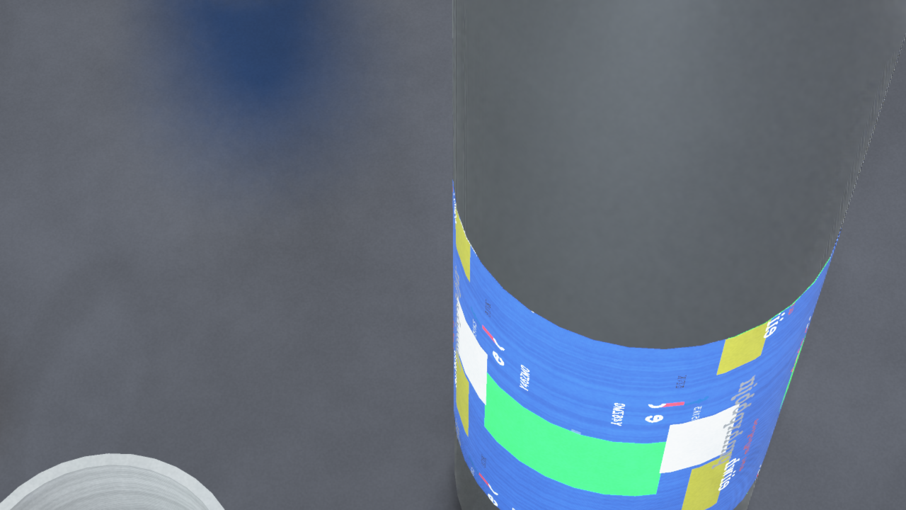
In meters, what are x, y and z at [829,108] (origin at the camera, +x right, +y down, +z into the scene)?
(0.067, -0.026, 0.322)

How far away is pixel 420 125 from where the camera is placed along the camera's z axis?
1.987 feet

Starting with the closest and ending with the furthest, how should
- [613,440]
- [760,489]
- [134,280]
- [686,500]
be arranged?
[613,440], [686,500], [760,489], [134,280]

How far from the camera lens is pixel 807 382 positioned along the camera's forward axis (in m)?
0.56

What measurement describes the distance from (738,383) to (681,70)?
0.12m

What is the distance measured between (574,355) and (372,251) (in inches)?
7.61

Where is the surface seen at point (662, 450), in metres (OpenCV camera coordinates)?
(0.050, 0.046, 0.428)

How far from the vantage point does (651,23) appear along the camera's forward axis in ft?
1.01

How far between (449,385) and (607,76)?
25.0 cm

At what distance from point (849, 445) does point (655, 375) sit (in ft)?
0.56

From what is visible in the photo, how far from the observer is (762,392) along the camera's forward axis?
0.42 meters

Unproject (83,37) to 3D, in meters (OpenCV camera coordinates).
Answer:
(-0.127, -0.075, 0.626)

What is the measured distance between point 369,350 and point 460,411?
8.5cm

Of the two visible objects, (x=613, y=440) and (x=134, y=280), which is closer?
(x=613, y=440)

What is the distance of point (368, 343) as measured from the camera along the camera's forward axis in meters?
0.56

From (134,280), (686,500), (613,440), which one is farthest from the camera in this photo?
(134,280)

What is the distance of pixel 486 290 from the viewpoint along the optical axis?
40.2cm

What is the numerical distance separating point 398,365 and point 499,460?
0.10 meters

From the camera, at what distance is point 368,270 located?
0.58 metres

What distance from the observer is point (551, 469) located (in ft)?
1.47

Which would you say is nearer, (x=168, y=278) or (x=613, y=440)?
(x=613, y=440)

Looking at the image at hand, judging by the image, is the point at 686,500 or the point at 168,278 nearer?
the point at 686,500

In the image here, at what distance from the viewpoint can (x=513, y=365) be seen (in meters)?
0.42
